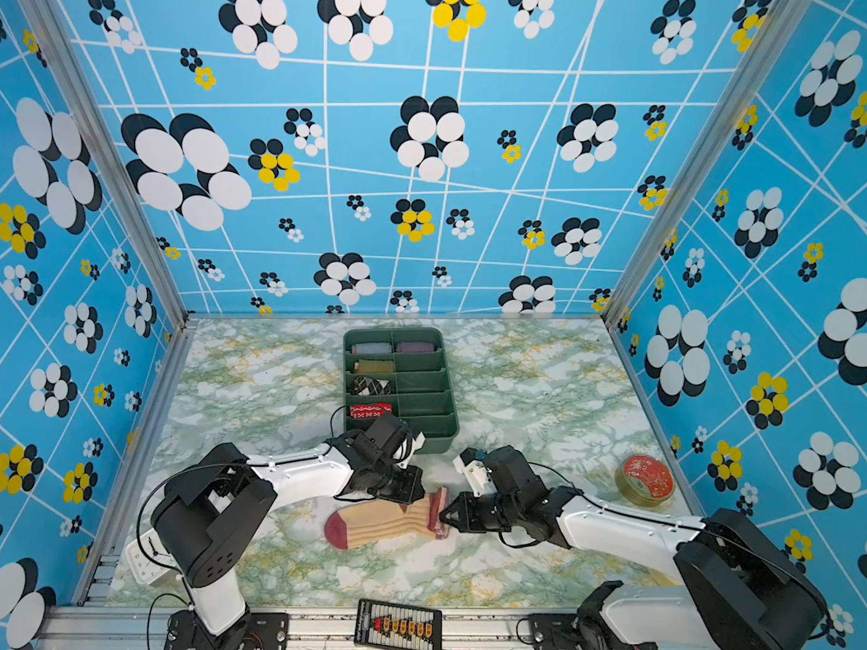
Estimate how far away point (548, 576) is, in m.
0.817
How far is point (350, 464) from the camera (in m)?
0.646
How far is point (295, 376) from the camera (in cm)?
110.2
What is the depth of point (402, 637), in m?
0.741
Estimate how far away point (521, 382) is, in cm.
108.8
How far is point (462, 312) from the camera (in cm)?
126.2
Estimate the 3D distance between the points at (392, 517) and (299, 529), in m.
0.182
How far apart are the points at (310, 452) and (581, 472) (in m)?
0.624
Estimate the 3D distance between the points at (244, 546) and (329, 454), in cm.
18.0
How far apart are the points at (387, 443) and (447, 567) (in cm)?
28.9
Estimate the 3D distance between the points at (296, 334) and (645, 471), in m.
0.846
